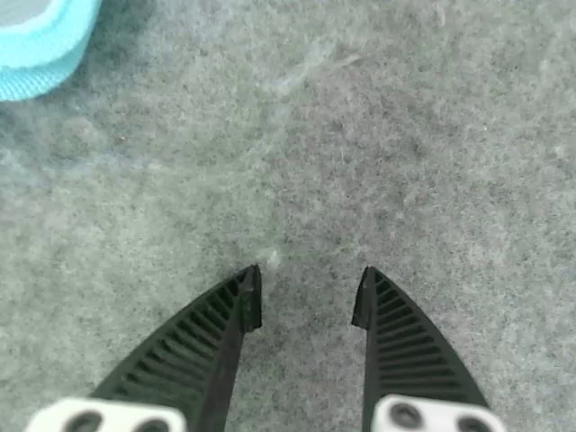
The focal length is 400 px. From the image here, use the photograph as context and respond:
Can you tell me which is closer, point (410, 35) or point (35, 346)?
point (35, 346)

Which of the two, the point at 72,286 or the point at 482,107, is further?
the point at 482,107

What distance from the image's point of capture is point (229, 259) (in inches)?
5.18

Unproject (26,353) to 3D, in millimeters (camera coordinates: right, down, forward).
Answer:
(-81, 41, 121)

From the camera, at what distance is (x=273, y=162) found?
136 mm

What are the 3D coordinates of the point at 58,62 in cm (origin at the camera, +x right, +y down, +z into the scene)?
(-6.5, -4.2, 11.2)

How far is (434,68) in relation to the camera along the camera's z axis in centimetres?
14.8

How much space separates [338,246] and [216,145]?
53 mm

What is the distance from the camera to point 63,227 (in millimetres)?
125

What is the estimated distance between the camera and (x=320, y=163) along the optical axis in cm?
13.9

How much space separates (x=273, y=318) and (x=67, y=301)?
0.063m

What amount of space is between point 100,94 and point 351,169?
0.085 metres

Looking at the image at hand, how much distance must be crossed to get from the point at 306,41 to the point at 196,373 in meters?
0.112

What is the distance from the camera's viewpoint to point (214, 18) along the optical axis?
137mm

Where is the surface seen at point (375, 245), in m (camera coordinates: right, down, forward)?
(0.027, 0.010, 0.139)

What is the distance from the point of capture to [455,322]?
142mm

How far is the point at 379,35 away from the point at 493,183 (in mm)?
67

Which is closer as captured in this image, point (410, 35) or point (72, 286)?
point (72, 286)

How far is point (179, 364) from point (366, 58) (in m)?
0.116

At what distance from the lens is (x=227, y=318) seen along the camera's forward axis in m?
0.107

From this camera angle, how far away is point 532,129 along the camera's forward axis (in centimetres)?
15.2
